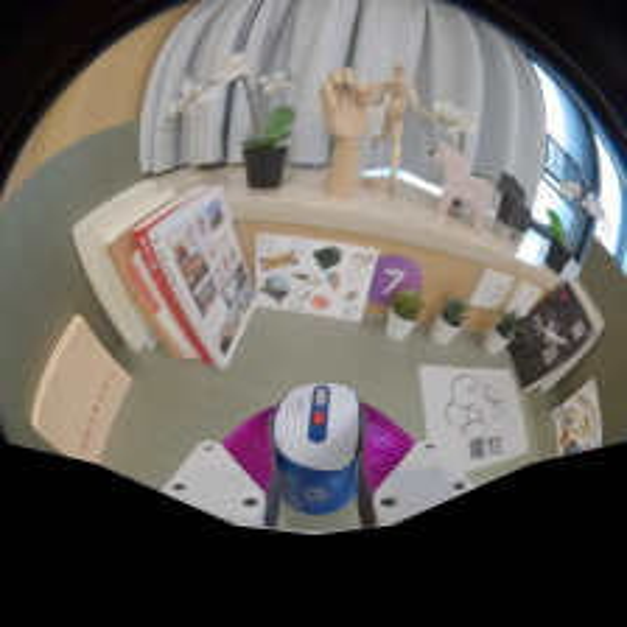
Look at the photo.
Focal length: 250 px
<question>Estimate how far from the lens pixel (124, 365) is. Answer in centimetres.</question>
<answer>34.3 centimetres</answer>
<question>Which is at less depth: pixel (222, 370) or pixel (306, 298)?</question>
<answer>pixel (222, 370)</answer>
<question>Camera-to-pixel (163, 267) range in centimetres?</question>
<answer>24.1 centimetres</answer>
<question>distance from camera to pixel (281, 200) in centimetres?</question>
<answer>36.1 centimetres</answer>
<question>What distance is there between pixel (281, 200) and pixel (124, 365) in centimetres?</question>
<answer>40.8 centimetres</answer>
<question>What's the length of the vector from pixel (163, 267) to pixel (306, 298) in centimetres?</question>
<answer>27.3 centimetres</answer>
<question>Tell me how far into the scene pixel (435, 432) sits, measured from the camera. Answer in centimetres.</question>
<answer>31.7 centimetres</answer>
<question>Tell me how far into the scene pixel (298, 278) sits, measured from the camera. Answer in centimetres.</question>
<answer>44.0 centimetres</answer>
